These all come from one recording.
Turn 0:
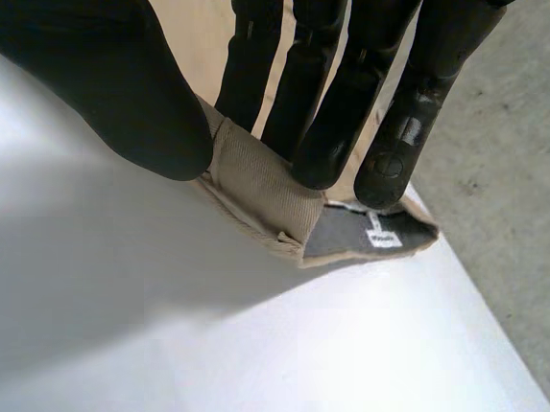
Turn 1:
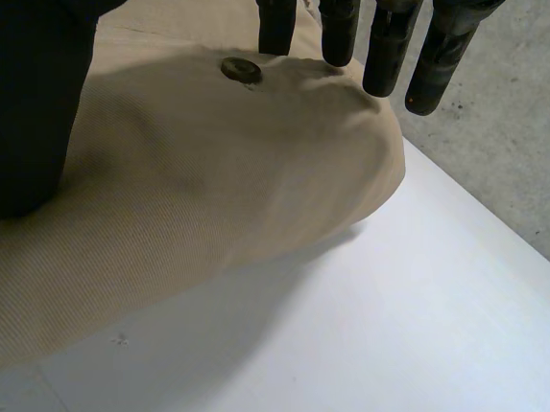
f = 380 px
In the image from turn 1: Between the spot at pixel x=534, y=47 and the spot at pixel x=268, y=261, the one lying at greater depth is the spot at pixel x=534, y=47.
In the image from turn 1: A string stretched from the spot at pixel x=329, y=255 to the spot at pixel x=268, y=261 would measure 4.4 cm.
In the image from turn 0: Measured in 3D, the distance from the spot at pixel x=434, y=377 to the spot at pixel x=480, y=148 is 38.0 cm.
